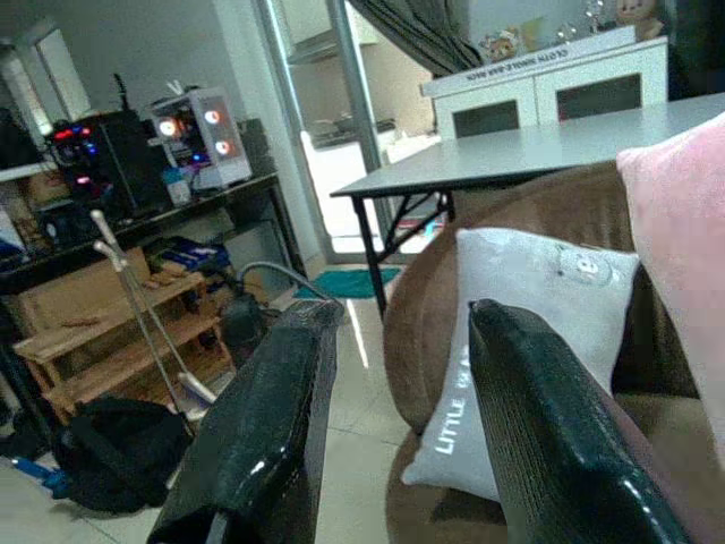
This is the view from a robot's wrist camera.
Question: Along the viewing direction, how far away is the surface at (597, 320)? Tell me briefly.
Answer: The depth of the surface at (597, 320) is 0.619 m.

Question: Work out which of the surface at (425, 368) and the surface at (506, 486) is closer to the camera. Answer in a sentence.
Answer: From the camera's viewpoint, the closer of the surface at (425, 368) and the surface at (506, 486) is the surface at (506, 486).

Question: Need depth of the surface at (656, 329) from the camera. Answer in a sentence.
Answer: In this image, the depth of the surface at (656, 329) is roughly 0.716 m.

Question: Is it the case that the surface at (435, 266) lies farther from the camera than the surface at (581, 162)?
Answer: No

